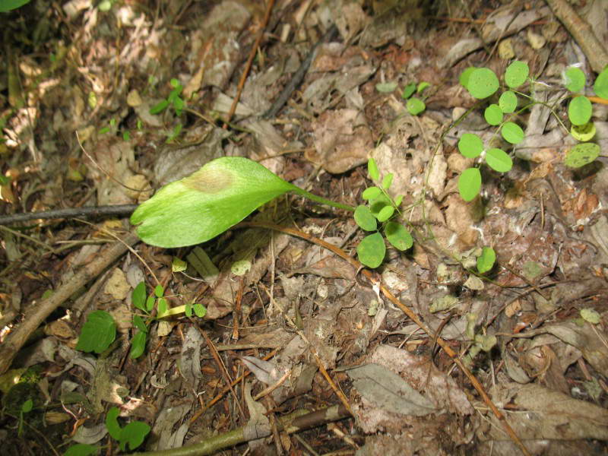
What is the real-world size of the small green seedling near (382, 216) at its longest? No need to be exact.

About 0.05 metres, I think.

will need to grip the small green seedling near (382, 216), how wide is it
No need to be exact.

I'd say 0.02 metres.

What's the camera's distance to the round green leaflet near (581, 155)? No need to be exact.

It's roughly 0.19 metres from the lens.

Would you mind estimating how wide the round green leaflet near (581, 155) is? No need to be exact.

Approximately 0.01 metres.

